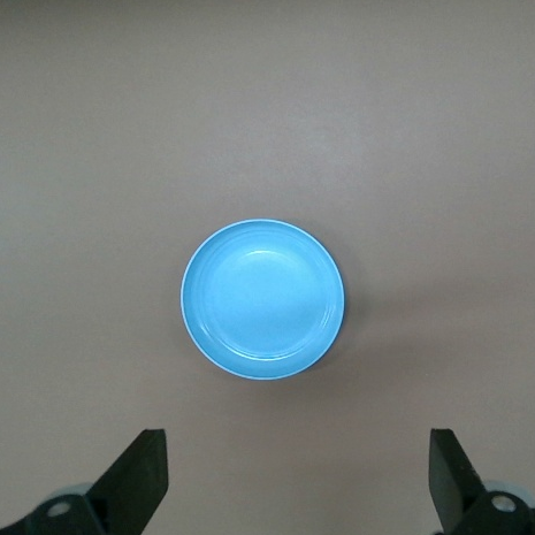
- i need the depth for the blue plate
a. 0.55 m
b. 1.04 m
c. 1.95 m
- a. 0.55 m
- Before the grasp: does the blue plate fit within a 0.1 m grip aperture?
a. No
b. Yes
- a. No
